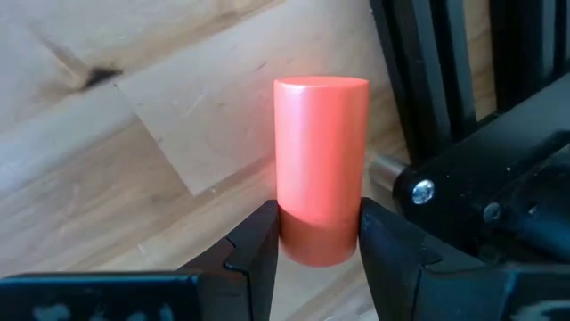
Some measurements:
fingertip-to-red-orange block at <321, 169> distance: 3 cm
